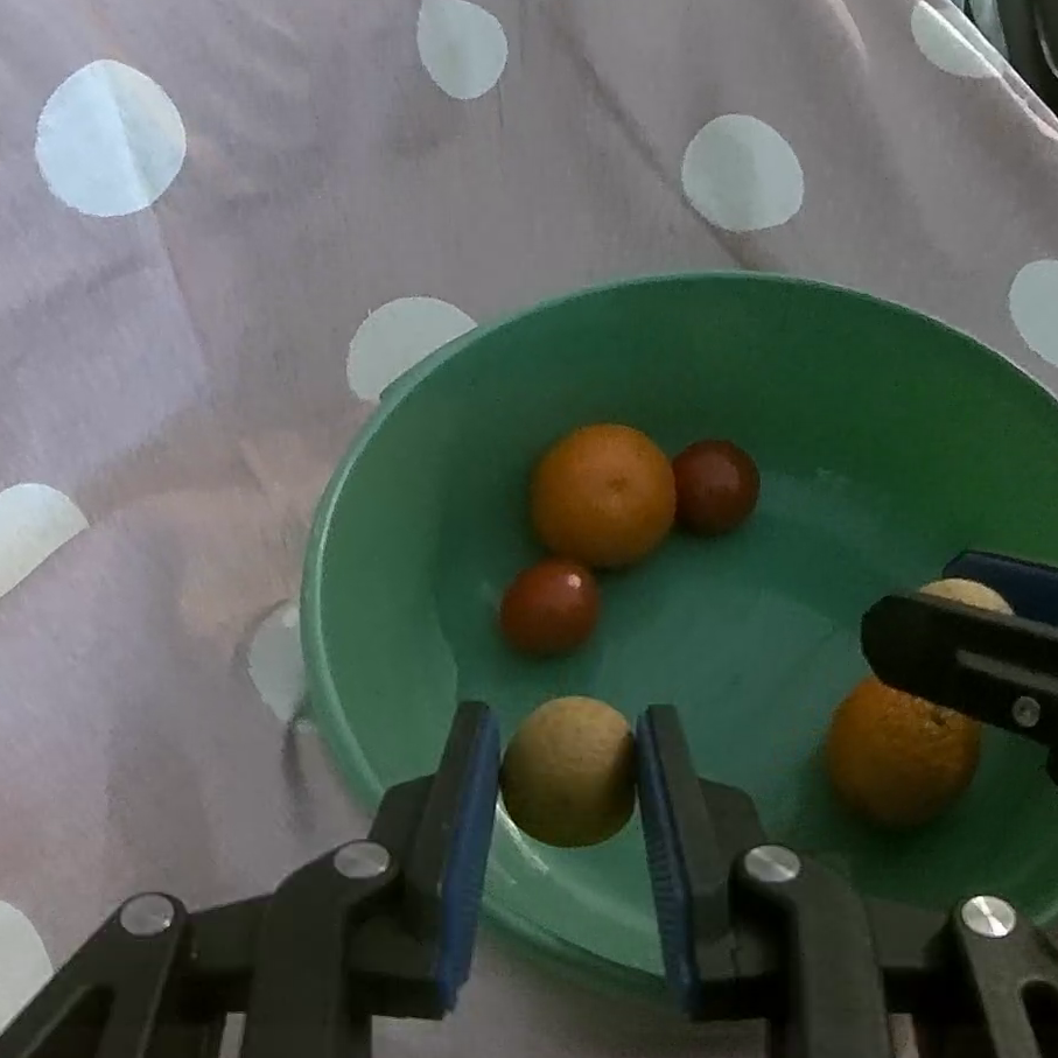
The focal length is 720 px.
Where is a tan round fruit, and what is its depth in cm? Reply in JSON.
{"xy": [569, 776], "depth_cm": 11.2}
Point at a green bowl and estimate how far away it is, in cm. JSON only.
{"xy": [899, 445], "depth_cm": 21.7}
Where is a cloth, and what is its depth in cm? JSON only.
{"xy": [25, 319], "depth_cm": 21.9}
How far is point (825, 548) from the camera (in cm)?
23.4
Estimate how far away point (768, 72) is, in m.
0.320
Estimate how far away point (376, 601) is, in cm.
16.9
